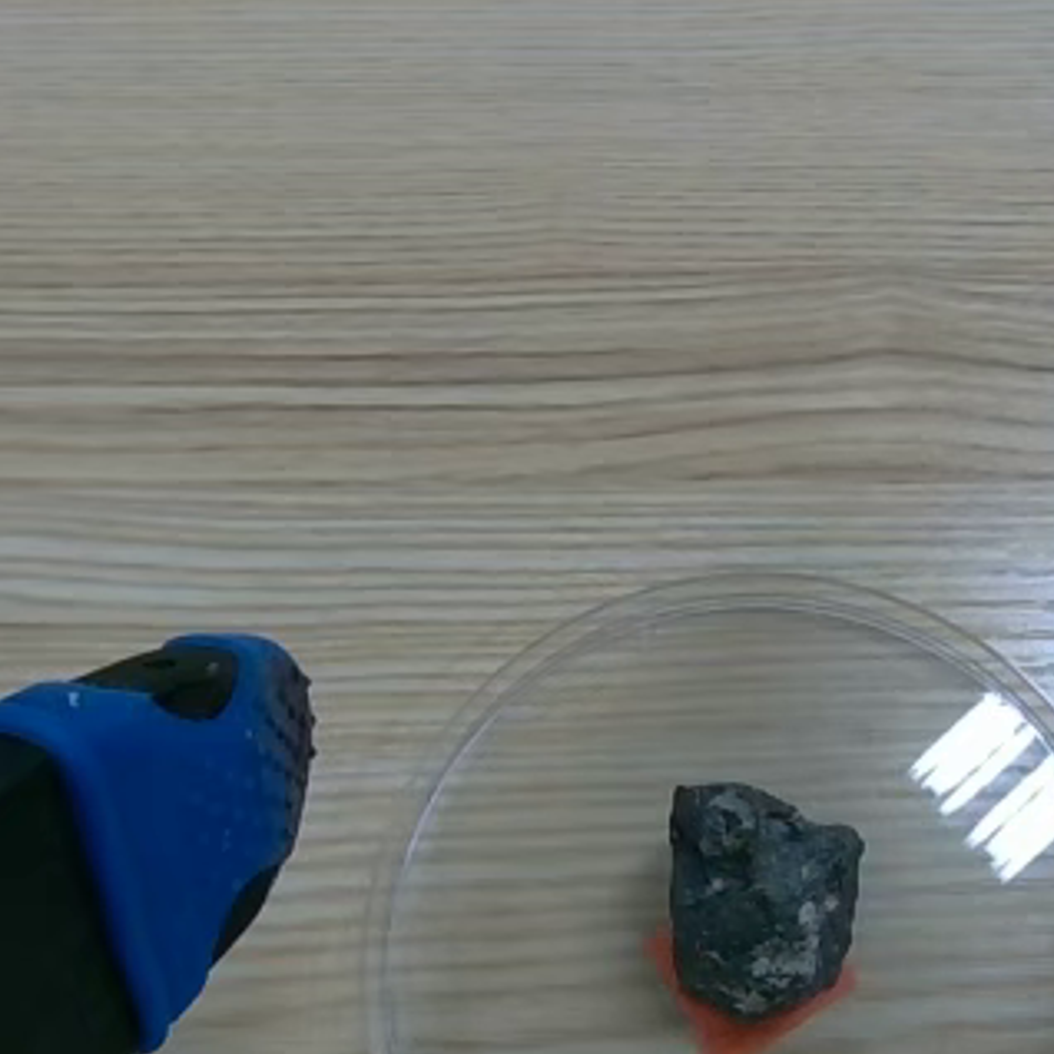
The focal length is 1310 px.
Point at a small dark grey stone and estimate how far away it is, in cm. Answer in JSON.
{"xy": [763, 879], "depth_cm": 14.6}
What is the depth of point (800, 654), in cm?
17.7
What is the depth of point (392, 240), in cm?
20.0
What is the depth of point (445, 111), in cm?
20.7
